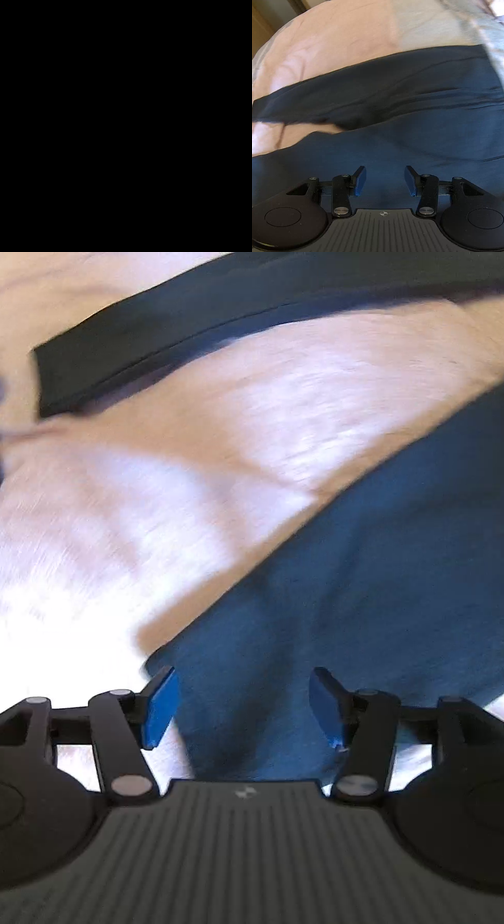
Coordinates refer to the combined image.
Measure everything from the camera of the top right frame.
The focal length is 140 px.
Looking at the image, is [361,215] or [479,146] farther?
[479,146]

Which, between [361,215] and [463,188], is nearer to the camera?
[361,215]

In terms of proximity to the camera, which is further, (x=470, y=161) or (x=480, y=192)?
(x=470, y=161)

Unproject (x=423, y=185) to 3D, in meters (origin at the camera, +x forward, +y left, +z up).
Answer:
(0.086, -0.030, -0.039)

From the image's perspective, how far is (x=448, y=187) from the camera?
3.09 inches

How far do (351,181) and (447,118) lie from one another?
0.176 m

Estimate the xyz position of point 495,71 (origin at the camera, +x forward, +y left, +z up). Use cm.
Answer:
(20.7, -23.5, 11.4)

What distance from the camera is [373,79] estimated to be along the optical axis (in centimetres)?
28.4

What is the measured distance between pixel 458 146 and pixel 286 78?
527 mm

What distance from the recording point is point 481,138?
0.183 metres

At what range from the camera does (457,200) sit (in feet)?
0.192

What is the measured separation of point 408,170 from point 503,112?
0.217 metres

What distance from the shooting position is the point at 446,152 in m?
0.190

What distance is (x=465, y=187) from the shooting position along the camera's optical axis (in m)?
0.073

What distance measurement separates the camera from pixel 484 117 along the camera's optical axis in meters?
0.191

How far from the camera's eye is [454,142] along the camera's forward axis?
0.631 ft

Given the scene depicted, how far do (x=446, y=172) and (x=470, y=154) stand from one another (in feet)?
0.152
